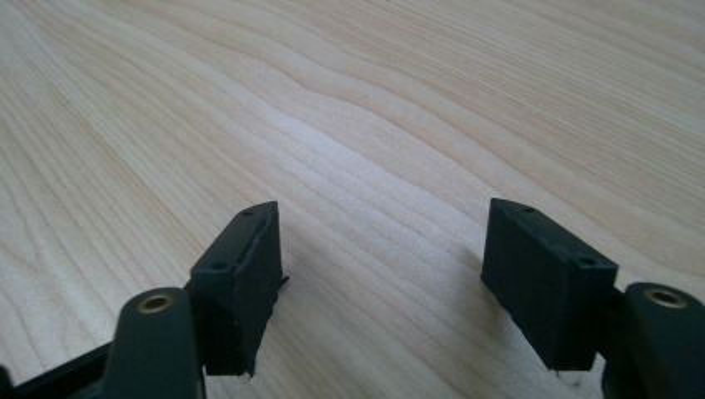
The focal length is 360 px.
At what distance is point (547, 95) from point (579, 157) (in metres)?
0.031

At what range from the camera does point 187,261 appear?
0.358 ft

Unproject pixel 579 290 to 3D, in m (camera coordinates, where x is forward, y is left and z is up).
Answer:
(0.062, -0.039, -0.016)

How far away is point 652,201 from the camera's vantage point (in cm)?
11.9

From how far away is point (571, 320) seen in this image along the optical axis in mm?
64

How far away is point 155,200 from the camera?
0.120m

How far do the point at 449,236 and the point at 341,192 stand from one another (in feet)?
0.124

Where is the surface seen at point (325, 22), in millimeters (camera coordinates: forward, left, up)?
(170, 13, 84)

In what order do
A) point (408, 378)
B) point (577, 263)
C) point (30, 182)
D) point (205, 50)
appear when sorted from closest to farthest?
point (577, 263) < point (408, 378) < point (30, 182) < point (205, 50)

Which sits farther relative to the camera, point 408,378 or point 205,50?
point 205,50

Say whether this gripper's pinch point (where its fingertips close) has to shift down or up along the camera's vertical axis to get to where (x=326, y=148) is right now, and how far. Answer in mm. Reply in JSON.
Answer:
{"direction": "up", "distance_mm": 25}

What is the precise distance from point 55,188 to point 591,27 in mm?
231

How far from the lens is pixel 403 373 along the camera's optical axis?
0.306 ft

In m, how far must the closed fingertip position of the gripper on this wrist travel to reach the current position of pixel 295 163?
0.038

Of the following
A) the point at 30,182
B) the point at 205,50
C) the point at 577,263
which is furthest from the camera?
the point at 205,50

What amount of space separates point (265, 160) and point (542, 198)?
9.6 centimetres

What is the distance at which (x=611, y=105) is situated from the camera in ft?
0.463

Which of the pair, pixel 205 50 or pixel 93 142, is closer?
pixel 93 142

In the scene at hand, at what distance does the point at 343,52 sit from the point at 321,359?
125 mm

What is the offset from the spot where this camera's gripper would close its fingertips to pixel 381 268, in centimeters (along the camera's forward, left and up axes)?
(-0.5, 0.0, -1.4)

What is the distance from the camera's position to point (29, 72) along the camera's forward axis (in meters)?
0.154

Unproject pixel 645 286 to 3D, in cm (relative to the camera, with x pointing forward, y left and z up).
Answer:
(6.2, -5.1, -1.5)

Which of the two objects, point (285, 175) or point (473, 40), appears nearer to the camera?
point (285, 175)

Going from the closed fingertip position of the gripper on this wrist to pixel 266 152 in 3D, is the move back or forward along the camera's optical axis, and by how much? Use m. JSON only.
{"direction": "forward", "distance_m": 0.018}

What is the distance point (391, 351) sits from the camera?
3.78 inches

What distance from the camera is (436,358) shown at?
0.095 meters
